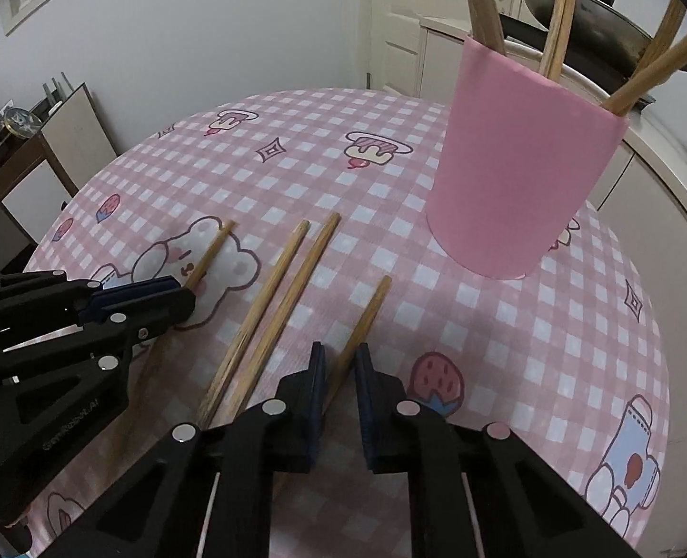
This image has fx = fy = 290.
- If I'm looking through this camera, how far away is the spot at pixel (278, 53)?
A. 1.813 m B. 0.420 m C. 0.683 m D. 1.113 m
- D
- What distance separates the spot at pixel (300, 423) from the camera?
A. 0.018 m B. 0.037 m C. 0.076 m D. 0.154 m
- C
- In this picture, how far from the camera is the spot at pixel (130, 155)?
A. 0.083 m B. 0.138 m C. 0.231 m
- C
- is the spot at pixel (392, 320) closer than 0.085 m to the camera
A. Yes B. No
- B
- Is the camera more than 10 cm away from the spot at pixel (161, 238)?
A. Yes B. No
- A
